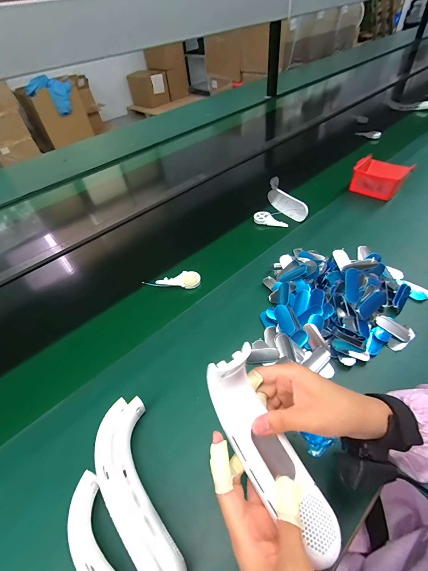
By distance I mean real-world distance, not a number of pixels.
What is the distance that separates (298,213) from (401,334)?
37.9 cm

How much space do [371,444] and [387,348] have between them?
0.210 metres

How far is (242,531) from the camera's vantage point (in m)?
0.210

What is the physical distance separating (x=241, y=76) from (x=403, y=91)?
1.251 meters

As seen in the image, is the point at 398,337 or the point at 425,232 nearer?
the point at 398,337

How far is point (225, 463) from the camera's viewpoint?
239mm

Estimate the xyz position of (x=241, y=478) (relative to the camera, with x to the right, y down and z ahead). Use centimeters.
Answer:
(2.6, 18.6, 25.8)

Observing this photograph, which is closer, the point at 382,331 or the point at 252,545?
the point at 252,545

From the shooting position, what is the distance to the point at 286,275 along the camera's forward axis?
53.6cm

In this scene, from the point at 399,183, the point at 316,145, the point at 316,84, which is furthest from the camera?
the point at 316,84

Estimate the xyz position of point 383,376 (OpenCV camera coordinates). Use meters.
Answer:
(0.282, 0.152, 0.446)

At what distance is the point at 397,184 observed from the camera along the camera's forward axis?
0.666 meters

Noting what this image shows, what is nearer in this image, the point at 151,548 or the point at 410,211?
the point at 151,548

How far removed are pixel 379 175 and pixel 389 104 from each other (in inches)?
29.64

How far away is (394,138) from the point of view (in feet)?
3.278

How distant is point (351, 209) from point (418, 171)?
7.61 inches

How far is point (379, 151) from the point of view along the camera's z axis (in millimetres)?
1031

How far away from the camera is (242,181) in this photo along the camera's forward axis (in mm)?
1865

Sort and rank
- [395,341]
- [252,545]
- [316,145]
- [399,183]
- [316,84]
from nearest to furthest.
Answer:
[252,545] < [395,341] < [399,183] < [316,145] < [316,84]

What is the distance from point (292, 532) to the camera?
21.1 cm

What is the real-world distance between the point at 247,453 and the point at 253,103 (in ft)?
7.084

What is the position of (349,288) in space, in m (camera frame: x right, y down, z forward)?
(0.225, 0.005, 0.444)

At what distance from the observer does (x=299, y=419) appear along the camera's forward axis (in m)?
0.254
